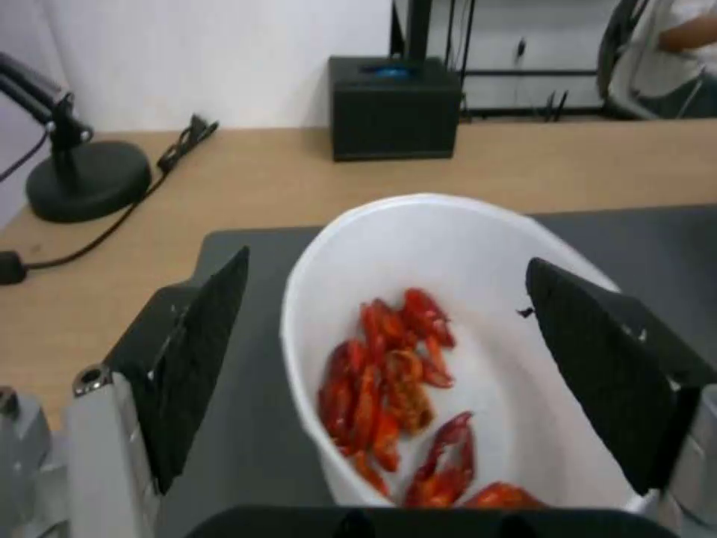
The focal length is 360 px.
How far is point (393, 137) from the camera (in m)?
0.584
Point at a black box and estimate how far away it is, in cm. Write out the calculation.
Pixel: (394, 107)
Opposite edges: (330, 108), (459, 105)
Apparent size = sqrt((459 - 330)^2 + (108 - 105)^2) = 129 px
Physical size ≈ 20.3 cm
Depth = focal length * physical size / apparent size = 360 * 20.3 / 129 = 56.7 cm
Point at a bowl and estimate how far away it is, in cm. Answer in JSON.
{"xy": [464, 249], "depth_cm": 33.3}
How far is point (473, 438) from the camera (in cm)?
27.8
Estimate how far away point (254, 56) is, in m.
0.633
